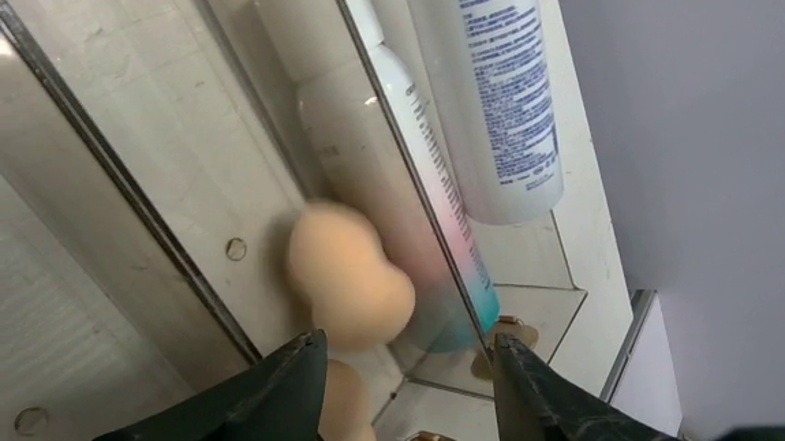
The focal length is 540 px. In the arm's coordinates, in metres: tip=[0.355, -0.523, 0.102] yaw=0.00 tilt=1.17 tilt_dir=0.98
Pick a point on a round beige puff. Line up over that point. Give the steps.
Round beige puff: at (362, 298)
Going straight down, the gripper lands at: (243, 326)
Gap right in the picture ≈ 0.024 m
Gap up in the picture ≈ 0.011 m
Picture right, in the arm's axes = (cos(yaw), sin(yaw)) = (cos(0.00), sin(0.00)) = (1.000, 0.000)
Picture up, in the arm's axes = (-sin(yaw), cos(yaw)) = (0.000, 1.000)
Move = gap right * picture right + gap up * picture up = 0.024 * (1.000, 0.000) + 0.011 * (0.000, 1.000) = (0.024, 0.011) m
New position = tip + move = (0.355, -0.523) + (0.024, 0.011) = (0.379, -0.512) m
Length of the move = sqrt(0.024^2 + 0.011^2) = 0.026 m
Lined up before moving (within 0.02 m)? 0.026 >= 0.02, so no
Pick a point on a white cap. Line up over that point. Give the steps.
White cap: at (298, 11)
Going straight down, the gripper lands at: (243, 326)
Gap right in the picture ≈ -0.004 m
Gap up in the picture ≈ 0.104 m
Picture right, in the arm's axes = (cos(yaw), sin(yaw)) = (cos(0.00), sin(0.00)) = (1.000, 0.000)
Picture up, in the arm's axes = (-sin(yaw), cos(yaw)) = (0.000, 1.000)
Move = gap right * picture right + gap up * picture up = -0.004 * (1.000, 0.000) + 0.104 * (0.000, 1.000) = (-0.004, 0.104) m
New position = tip + move = (0.355, -0.523) + (-0.004, 0.104) = (0.351, -0.419) m
Length of the move = sqrt((-0.004)^2 + 0.104^2) = 0.104 m
Lined up before moving (within 0.02 m)? 0.104 >= 0.02, so no
